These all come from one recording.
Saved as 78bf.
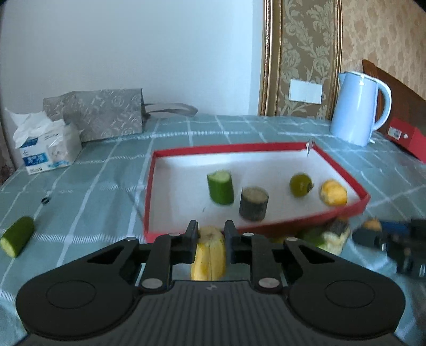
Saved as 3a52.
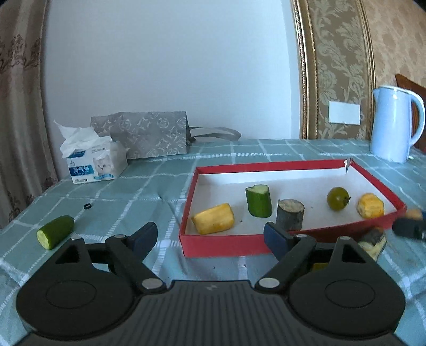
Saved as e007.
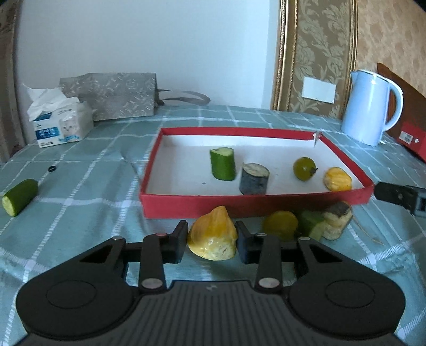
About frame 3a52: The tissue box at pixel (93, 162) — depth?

The camera is separated from the tissue box at pixel (93, 162) by 394 millimeters.

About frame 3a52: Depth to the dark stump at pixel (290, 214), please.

The distance between the lens and the dark stump at pixel (290, 214) is 215 millimeters.

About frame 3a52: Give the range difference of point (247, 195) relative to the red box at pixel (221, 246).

The additional distance from the camera to point (247, 195), beyond the red box at pixel (221, 246), is 70 millimeters.

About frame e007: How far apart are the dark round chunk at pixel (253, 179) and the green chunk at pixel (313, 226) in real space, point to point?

The green chunk at pixel (313, 226) lies at a distance from the dark round chunk at pixel (253, 179) of about 86 millimeters.

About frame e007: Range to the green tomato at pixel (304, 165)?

The depth of the green tomato at pixel (304, 165) is 266 millimeters.

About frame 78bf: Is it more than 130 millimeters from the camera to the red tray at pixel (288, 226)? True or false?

true

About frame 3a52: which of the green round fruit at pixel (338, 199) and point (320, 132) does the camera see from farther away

Between the green round fruit at pixel (338, 199) and point (320, 132), the object deeper in the scene is point (320, 132).

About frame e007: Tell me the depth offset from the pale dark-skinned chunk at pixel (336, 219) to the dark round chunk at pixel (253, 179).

The additional distance from the camera to the dark round chunk at pixel (253, 179), beyond the pale dark-skinned chunk at pixel (336, 219), is 52 millimeters.

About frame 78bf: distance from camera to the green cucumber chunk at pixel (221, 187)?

Relative to the camera, the green cucumber chunk at pixel (221, 187) sits at a depth of 252 millimeters.

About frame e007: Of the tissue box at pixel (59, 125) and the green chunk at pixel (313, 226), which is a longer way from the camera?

Looking at the tissue box at pixel (59, 125) and the green chunk at pixel (313, 226), the one further back is the tissue box.

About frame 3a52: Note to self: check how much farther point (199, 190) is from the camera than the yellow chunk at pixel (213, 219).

From the camera, point (199, 190) is more distant than the yellow chunk at pixel (213, 219) by 106 millimeters.

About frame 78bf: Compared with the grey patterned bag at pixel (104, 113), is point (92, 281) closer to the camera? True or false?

true

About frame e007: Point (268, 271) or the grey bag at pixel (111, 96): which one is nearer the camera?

Of point (268, 271) and the grey bag at pixel (111, 96), the lower depth value goes to point (268, 271).

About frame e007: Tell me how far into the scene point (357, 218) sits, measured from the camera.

The depth of point (357, 218) is 213 millimeters.

